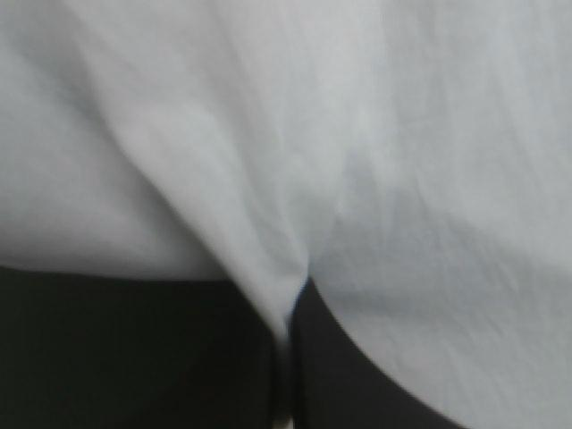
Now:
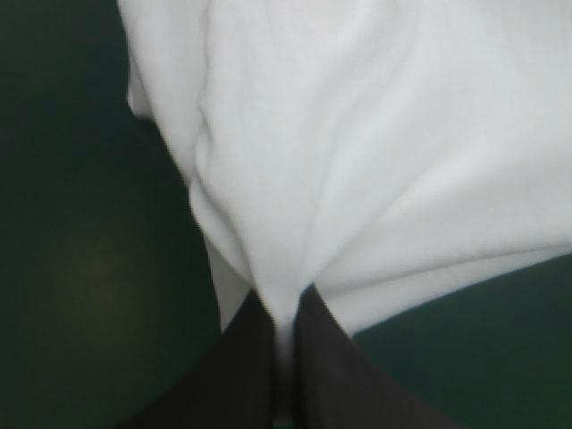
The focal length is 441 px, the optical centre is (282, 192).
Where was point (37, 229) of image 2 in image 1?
out of view
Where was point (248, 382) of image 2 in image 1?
on the gripper
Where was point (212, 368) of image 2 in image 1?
on the gripper
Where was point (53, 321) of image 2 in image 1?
out of view
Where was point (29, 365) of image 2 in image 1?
out of view
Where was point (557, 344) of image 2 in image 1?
out of view
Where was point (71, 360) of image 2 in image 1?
out of view
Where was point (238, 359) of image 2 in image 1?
on the gripper
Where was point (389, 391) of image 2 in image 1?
on the gripper
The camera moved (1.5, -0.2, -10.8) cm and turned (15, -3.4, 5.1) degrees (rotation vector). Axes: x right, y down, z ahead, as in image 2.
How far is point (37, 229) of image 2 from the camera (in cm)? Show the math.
In image 1: out of view, so can't triangulate
Depth by eye ≈ 21.1 cm
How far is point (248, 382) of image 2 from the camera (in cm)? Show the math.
In image 1: it moves with the camera, so can't triangulate
Depth by eye ≈ 7.1 cm
